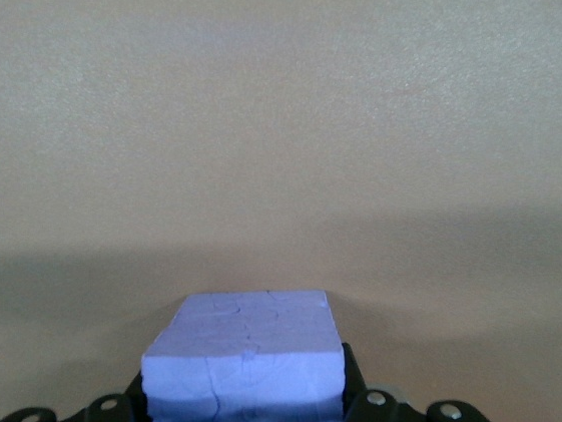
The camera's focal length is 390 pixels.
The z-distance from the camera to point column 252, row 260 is 16.7 centimeters.
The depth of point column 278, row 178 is 16.4 centimeters.
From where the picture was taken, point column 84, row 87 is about 16.0 centimeters away.
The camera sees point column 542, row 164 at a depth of 16.3 centimeters.
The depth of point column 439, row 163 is 16.3 centimeters.
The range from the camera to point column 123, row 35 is 15.8 centimeters.
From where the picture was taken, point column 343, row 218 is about 16.5 centimeters away.
